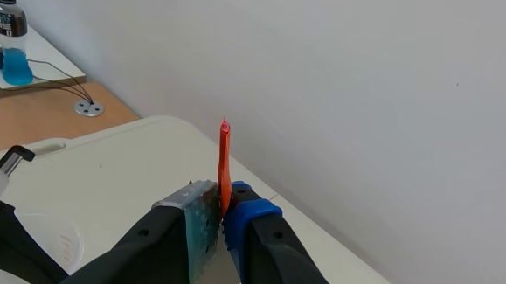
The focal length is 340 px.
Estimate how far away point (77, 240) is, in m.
0.323
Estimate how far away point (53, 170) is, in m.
0.475
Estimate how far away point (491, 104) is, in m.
0.471
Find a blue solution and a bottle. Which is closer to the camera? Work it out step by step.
Blue solution: pixel (17, 71), depth ≈ 89.9 cm
Bottle: pixel (9, 17), depth ≈ 79.1 cm
Comparison: 79.1 < 89.9
Closer to the camera: bottle
